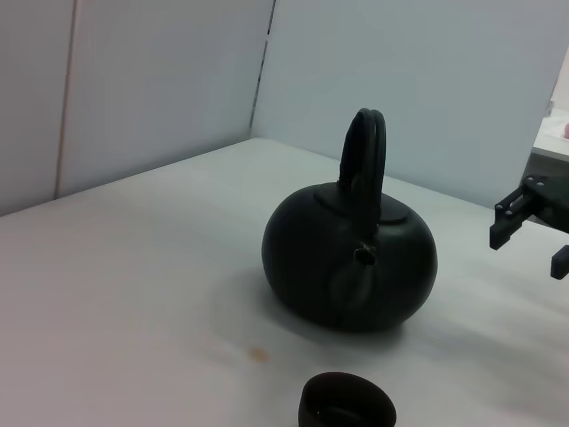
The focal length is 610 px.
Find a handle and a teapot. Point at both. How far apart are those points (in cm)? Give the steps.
Handle: at (363, 186), depth ≈ 42.1 cm
Teapot: at (350, 259), depth ≈ 41.5 cm
Gap across the image ≈ 5.1 cm
Depth gap = 42.1 - 41.5 = 0.6 cm
Total distance = √(gap across the image² + depth gap²) = √(5.1² + 0.6²) = 5.1 cm
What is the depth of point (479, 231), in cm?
73.8
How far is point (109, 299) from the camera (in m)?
0.425
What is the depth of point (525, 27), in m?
0.785
